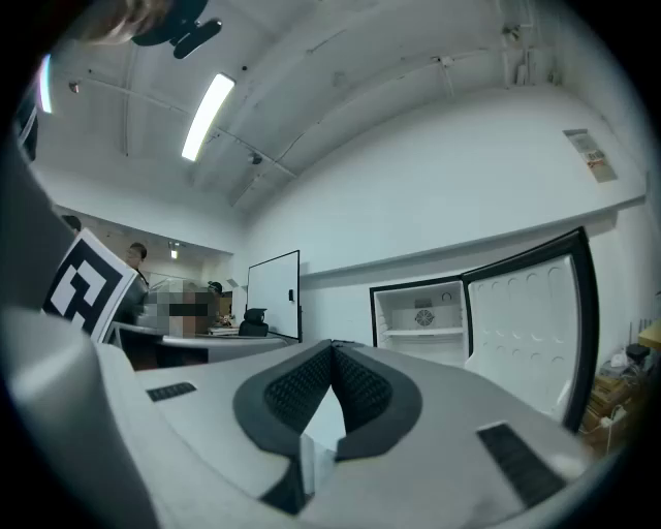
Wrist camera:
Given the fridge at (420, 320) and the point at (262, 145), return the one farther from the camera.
the point at (262, 145)
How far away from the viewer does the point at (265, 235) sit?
about 256 cm
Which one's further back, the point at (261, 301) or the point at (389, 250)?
the point at (261, 301)
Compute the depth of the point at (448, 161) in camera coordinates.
about 94 cm
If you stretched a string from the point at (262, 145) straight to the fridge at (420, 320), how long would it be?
about 267 cm
